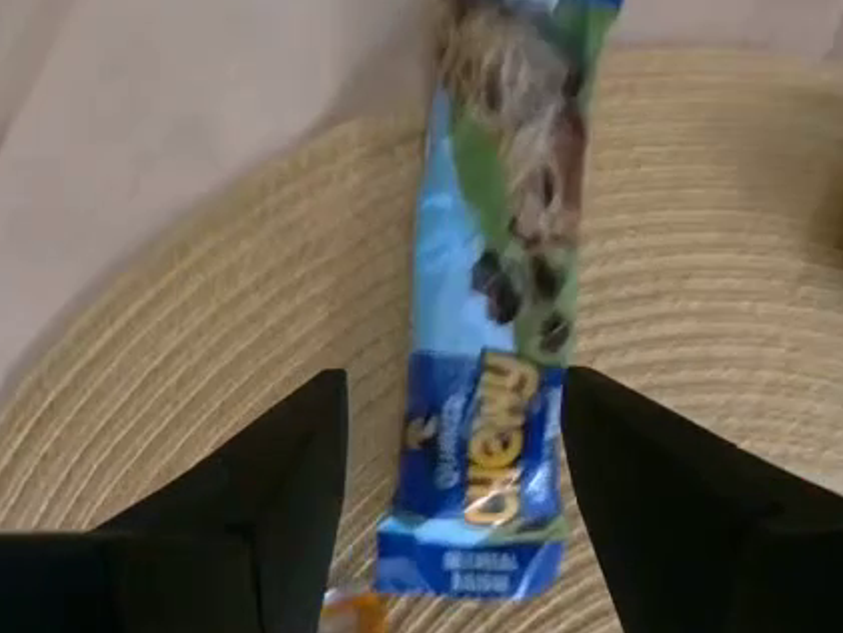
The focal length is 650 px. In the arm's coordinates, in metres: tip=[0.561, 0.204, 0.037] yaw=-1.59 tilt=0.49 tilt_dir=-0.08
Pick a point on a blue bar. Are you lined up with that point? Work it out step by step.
Blue bar: at (505, 301)
Going straight down, the gripper lands at: (438, 390)
Offset right in the picture ≈ 0.014 m
Offset up in the picture ≈ 0.017 m
Picture right, in the arm's axes = (cos(yaw), sin(yaw)) = (cos(-1.59), sin(-1.59)) = (-0.019, -1.000)
Picture up, in the arm's axes = (-sin(yaw), cos(yaw)) = (1.000, -0.019)
Move = offset right · picture right + offset up · picture up = 0.014 · (-0.019, -1.000) + 0.017 · (1.000, -0.019) = (0.017, -0.014) m
Goal = tip + move = (0.561, 0.204) + (0.017, -0.014) = (0.578, 0.190) m
Distance to move = √(0.017² + (-0.014)²) = 0.022 m
Lined up (within 0.02 m)? 0.022 ≥ 0.02, so no
